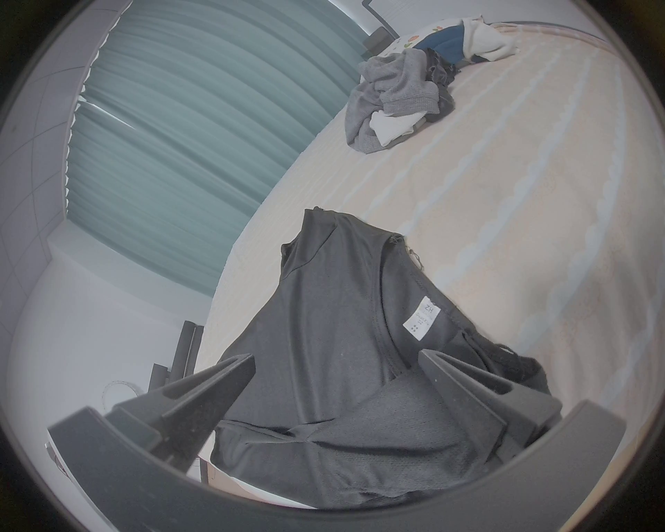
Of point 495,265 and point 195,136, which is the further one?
point 195,136

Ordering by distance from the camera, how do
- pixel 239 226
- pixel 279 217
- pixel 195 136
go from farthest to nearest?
pixel 239 226
pixel 195 136
pixel 279 217

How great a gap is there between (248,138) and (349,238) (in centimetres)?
148.3

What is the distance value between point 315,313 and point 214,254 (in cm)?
206.6

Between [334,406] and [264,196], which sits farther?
[264,196]

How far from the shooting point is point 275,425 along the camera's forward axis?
184mm

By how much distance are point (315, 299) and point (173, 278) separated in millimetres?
2667

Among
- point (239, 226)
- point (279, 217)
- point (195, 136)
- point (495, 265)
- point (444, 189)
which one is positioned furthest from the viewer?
point (239, 226)

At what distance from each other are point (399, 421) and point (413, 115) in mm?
382

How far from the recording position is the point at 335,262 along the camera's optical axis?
24.6 cm

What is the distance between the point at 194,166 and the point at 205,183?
18.6cm

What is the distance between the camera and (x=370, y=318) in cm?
16.9

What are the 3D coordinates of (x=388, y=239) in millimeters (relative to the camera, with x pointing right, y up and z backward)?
(59, 28, -183)

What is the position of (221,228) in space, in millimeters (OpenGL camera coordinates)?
(-1117, 373, -1619)

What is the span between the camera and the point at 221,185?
4.408ft

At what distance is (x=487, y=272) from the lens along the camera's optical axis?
4.40 inches

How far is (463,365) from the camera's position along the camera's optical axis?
6.2 centimetres

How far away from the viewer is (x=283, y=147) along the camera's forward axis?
49.07 inches

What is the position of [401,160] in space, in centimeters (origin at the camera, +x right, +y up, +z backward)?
(10.9, 16.5, -24.7)

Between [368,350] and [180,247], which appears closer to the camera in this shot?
[368,350]

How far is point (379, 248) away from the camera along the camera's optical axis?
18.5cm

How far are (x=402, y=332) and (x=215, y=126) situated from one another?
5.657ft

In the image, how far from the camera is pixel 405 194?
0.211m
